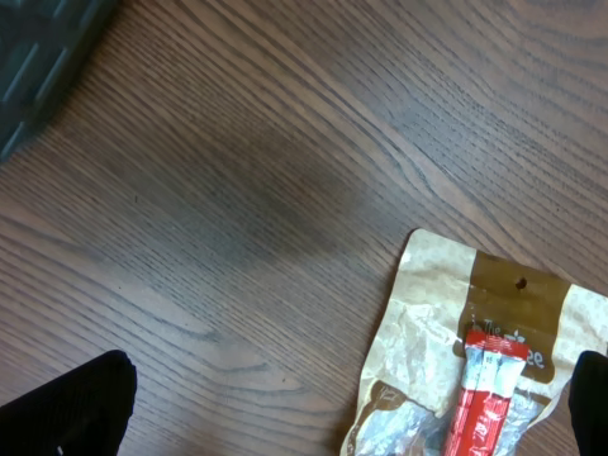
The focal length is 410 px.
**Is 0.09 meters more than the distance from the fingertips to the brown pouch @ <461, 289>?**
no

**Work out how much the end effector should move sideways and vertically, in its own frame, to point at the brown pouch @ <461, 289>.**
right 0.071 meters; down 0.070 meters

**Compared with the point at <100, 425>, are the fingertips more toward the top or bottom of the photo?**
top

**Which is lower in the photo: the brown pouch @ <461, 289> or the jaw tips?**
the jaw tips

